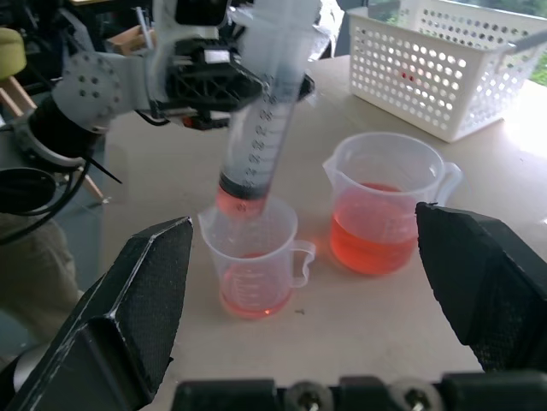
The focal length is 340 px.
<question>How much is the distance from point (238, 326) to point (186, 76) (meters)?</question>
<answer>around 0.21 meters</answer>
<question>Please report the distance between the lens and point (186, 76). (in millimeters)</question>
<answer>around 211 millimeters</answer>
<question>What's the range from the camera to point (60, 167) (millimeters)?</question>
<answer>around 334 millimeters</answer>
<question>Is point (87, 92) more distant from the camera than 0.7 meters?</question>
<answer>nope</answer>
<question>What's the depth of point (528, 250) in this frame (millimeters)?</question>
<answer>around 66 millimeters</answer>
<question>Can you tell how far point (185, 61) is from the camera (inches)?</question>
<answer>around 9 inches</answer>
